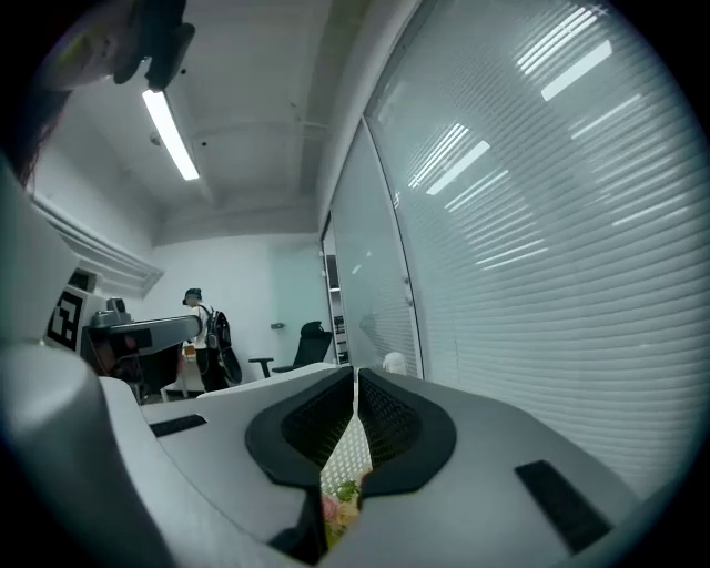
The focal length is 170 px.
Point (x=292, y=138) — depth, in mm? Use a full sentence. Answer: Measured from the camera, point (x=292, y=138) is 1711 millimeters away.
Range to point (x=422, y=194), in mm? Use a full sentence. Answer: From the viewpoint of this photo, point (x=422, y=194) is 577 millimeters away.
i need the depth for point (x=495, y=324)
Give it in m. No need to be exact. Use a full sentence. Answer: The camera is separated from point (x=495, y=324) by 0.37 meters.
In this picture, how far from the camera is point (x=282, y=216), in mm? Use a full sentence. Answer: The distance between the lens and point (x=282, y=216) is 2621 millimeters.
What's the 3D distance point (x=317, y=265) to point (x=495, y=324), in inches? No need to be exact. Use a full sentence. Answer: The real-world distance between point (x=317, y=265) and point (x=495, y=324) is approximately 99 inches.
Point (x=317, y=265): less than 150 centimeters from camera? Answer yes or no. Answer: no
